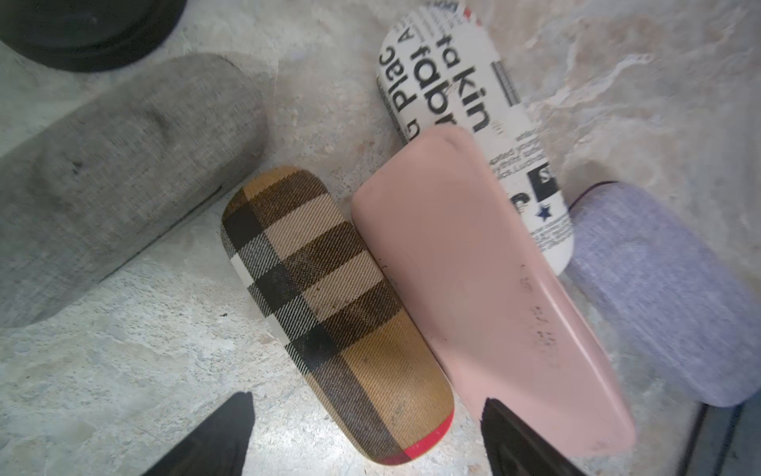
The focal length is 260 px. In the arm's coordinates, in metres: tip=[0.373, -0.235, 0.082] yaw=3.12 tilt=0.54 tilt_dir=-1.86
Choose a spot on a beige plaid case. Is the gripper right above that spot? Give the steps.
Beige plaid case: pixel (338, 312)
Going straight down, the gripper lands at: (359, 365)
Error right in the image ≈ -0.010 m
Error up in the image ≈ 0.024 m
Image right, in the arm's axes = (cos(yaw), sin(yaw)) = (cos(3.12), sin(3.12)) = (-1.000, 0.022)
Image up, in the arm's axes = (-sin(yaw), cos(yaw)) = (-0.022, -1.000)
Move = error right * image right + error up * image up = -0.010 * (-1.000, 0.022) + 0.024 * (-0.022, -1.000) = (0.009, -0.024) m
Target = tip + move = (0.373, -0.235) + (0.009, -0.024) = (0.382, -0.259) m
Length of the move = sqrt(0.009^2 + (-0.024)^2) = 0.026 m
Lined up (within 0.02 m)? 0.026 >= 0.02, so no
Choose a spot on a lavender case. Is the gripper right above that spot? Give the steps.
Lavender case: pixel (666, 296)
Going straight down, the gripper lands at: (359, 365)
Error right in the image ≈ 0.186 m
Error up in the image ≈ 0.026 m
Image right, in the arm's axes = (cos(yaw), sin(yaw)) = (cos(3.12), sin(3.12)) = (-1.000, 0.022)
Image up, in the arm's axes = (-sin(yaw), cos(yaw)) = (-0.022, -1.000)
Move = error right * image right + error up * image up = 0.186 * (-1.000, 0.022) + 0.026 * (-0.022, -1.000) = (-0.187, -0.022) m
Target = tip + move = (0.373, -0.235) + (-0.187, -0.022) = (0.186, -0.257) m
Length of the move = sqrt((-0.187)^2 + (-0.022)^2) = 0.188 m
Lined up (within 0.02 m)? 0.188 >= 0.02, so no
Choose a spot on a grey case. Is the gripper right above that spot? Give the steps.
Grey case: pixel (115, 181)
Going straight down, the gripper lands at: (359, 365)
Error right in the image ≈ -0.109 m
Error up in the image ≈ 0.082 m
Image right, in the arm's axes = (cos(yaw), sin(yaw)) = (cos(3.12), sin(3.12)) = (-1.000, 0.022)
Image up, in the arm's axes = (-sin(yaw), cos(yaw)) = (-0.022, -1.000)
Move = error right * image right + error up * image up = -0.109 * (-1.000, 0.022) + 0.082 * (-0.022, -1.000) = (0.107, -0.084) m
Target = tip + move = (0.373, -0.235) + (0.107, -0.084) = (0.480, -0.319) m
Length of the move = sqrt(0.107^2 + (-0.084)^2) = 0.136 m
Lined up (within 0.02 m)? 0.136 >= 0.02, so no
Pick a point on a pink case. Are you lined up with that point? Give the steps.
Pink case: pixel (486, 296)
Going straight down, the gripper lands at: (359, 365)
Error right in the image ≈ 0.058 m
Error up in the image ≈ 0.031 m
Image right, in the arm's axes = (cos(yaw), sin(yaw)) = (cos(3.12), sin(3.12)) = (-1.000, 0.022)
Image up, in the arm's axes = (-sin(yaw), cos(yaw)) = (-0.022, -1.000)
Move = error right * image right + error up * image up = 0.058 * (-1.000, 0.022) + 0.031 * (-0.022, -1.000) = (-0.059, -0.030) m
Target = tip + move = (0.373, -0.235) + (-0.059, -0.030) = (0.314, -0.265) m
Length of the move = sqrt((-0.059)^2 + (-0.030)^2) = 0.066 m
Lined up (within 0.02 m)? 0.066 >= 0.02, so no
